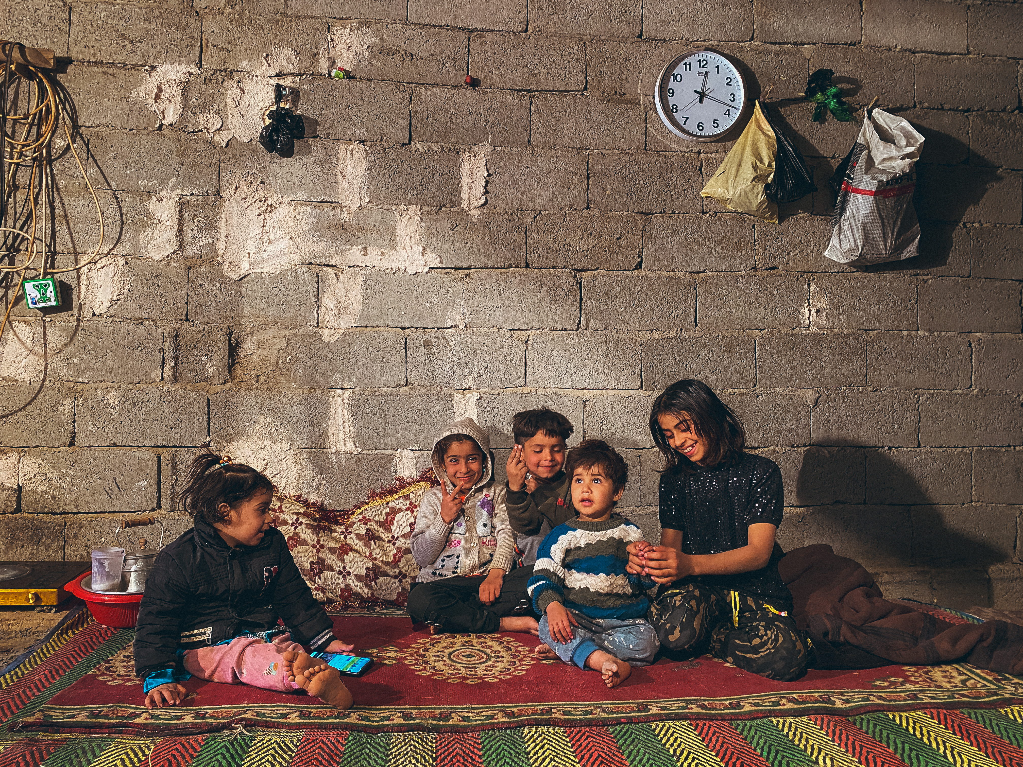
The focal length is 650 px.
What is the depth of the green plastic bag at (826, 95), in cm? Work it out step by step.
Edge pixels: (819, 69), (841, 121)
Physical span ≈ 31.6 cm
Apparent span = sqrt((841 - 819)^2 + (121 - 69)^2) = 56 px
Depth = focal length * physical span / apparent span = 650 * 31.6 / 56 = 366.8 cm
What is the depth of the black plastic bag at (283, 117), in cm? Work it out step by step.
Edge pixels: (287, 88), (267, 151)
Physical span ≈ 34.6 cm
Apparent span = sqrt((287 - 267)^2 + (151 - 88)^2) = 66 px
Depth = focal length * physical span / apparent span = 650 * 34.6 / 66 = 340.8 cm
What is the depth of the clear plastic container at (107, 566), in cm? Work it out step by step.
Edge pixels: (107, 546), (107, 590)
Physical span ≈ 18.4 cm
Apparent span = 590 - 546 = 44 px
Depth = focal length * physical span / apparent span = 650 * 18.4 / 44 = 271.8 cm
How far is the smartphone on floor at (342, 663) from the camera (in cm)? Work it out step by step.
Edge pixels: (311, 656), (373, 663)
Physical span ≈ 22.3 cm
Apparent span = sqrt((373 - 311)^2 + (663 - 656)^2) = 62 px
Depth = focal length * physical span / apparent span = 650 * 22.3 / 62 = 233.8 cm
